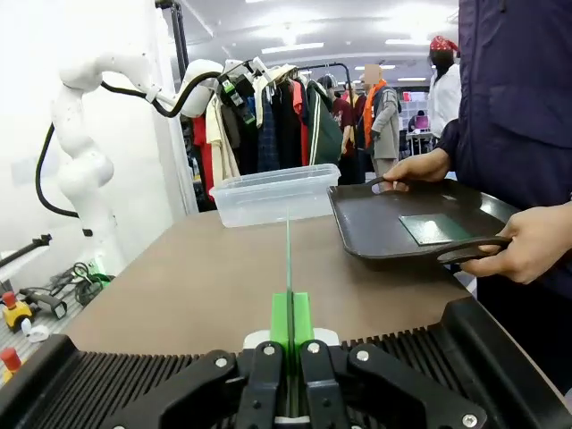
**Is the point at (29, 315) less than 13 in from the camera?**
no

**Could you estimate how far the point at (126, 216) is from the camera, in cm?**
194.6 cm

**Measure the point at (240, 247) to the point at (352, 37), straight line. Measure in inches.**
209.4 in

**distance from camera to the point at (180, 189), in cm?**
216.6 cm

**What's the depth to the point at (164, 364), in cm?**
28.8 cm

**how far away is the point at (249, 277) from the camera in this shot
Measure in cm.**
51.9 cm

